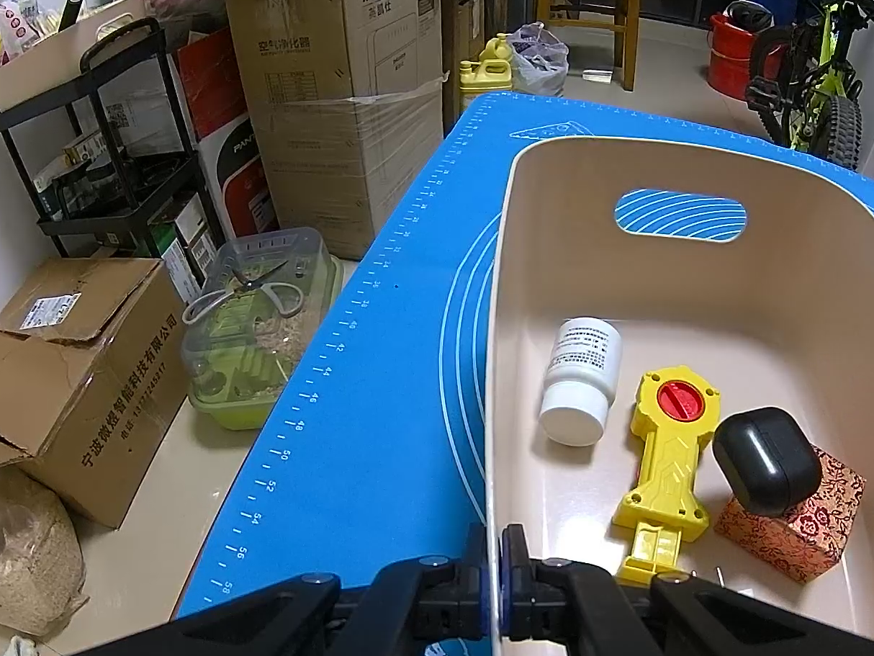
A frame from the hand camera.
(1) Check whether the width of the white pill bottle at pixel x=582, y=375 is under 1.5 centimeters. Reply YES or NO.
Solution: NO
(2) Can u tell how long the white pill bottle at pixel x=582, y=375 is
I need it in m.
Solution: 0.068 meters
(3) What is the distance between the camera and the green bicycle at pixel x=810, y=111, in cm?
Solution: 76.6 centimeters
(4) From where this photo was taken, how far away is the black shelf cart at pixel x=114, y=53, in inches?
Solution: 20.3 inches
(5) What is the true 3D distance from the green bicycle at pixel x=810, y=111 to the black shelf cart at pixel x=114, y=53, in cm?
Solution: 118.6 centimeters
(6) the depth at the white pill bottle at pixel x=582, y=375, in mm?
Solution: 262 millimeters
